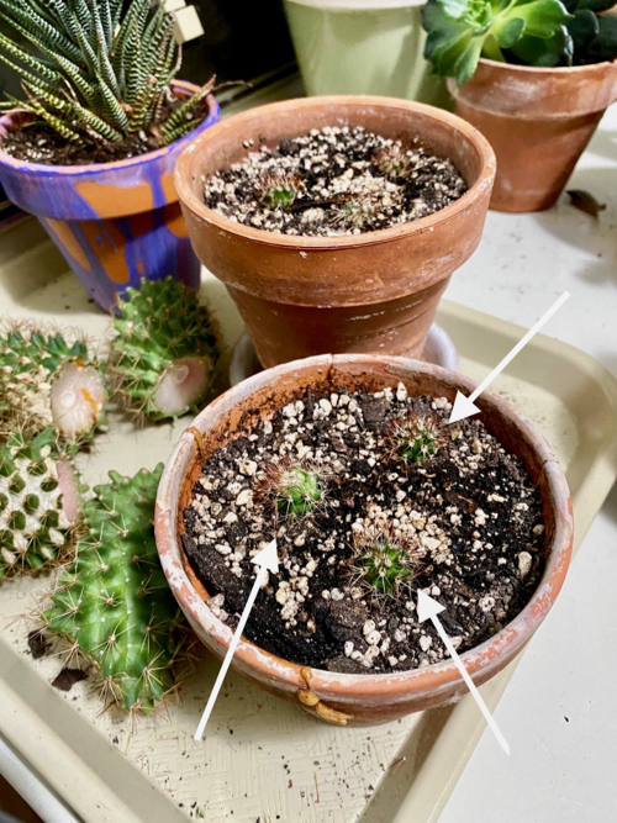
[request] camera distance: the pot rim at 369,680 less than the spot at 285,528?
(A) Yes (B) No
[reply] A
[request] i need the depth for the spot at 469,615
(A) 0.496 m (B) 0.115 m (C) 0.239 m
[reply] C
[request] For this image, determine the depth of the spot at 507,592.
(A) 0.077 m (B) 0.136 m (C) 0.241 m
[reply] C
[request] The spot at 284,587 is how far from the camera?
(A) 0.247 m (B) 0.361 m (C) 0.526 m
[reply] A
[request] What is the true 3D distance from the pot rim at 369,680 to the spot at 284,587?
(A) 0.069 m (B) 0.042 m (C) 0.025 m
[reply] B
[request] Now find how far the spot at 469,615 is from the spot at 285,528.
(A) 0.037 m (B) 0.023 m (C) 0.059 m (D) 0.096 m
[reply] C
